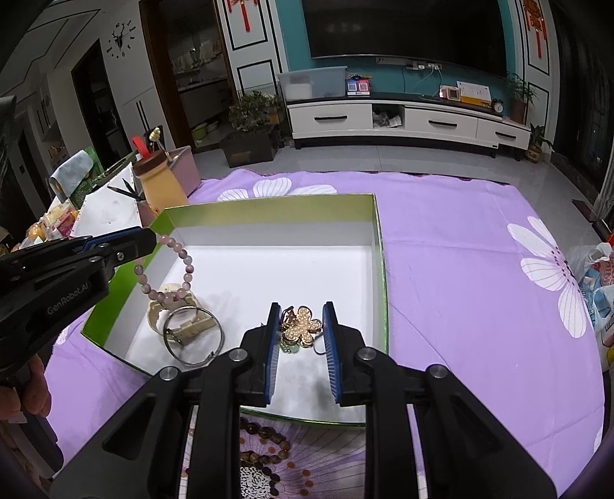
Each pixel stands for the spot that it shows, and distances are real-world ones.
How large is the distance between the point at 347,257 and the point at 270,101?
1800 millimetres

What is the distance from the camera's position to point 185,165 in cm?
43.8

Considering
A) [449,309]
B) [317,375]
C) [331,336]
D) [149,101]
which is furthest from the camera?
[149,101]

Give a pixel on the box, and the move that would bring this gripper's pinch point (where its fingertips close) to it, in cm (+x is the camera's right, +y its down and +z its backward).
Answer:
[269,204], offset (-3.9, -8.6, -12.6)

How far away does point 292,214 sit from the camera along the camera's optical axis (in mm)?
260

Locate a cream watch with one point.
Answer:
(180,311)

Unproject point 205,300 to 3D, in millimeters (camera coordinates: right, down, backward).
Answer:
(-114, 59, -253)

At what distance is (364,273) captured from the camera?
247 mm

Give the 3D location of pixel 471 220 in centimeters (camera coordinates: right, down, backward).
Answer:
(24.7, -4.3, -28.2)

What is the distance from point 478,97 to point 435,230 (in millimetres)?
2006

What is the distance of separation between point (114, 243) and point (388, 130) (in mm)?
1766

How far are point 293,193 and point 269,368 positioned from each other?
0.348 meters

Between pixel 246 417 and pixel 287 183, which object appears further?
pixel 287 183

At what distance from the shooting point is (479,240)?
253 millimetres

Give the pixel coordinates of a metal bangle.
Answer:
(194, 334)

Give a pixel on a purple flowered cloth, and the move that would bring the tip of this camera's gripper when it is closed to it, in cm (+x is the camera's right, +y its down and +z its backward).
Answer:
(461, 269), offset (18.0, -1.4, -9.9)

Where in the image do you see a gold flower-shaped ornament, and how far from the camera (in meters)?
(303, 326), 0.115 meters

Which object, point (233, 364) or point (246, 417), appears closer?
point (233, 364)

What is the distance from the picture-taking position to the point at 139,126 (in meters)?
2.017

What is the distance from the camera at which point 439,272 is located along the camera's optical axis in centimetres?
23.2

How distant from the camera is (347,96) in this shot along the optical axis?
1392 mm

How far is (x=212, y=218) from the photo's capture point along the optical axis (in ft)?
0.926
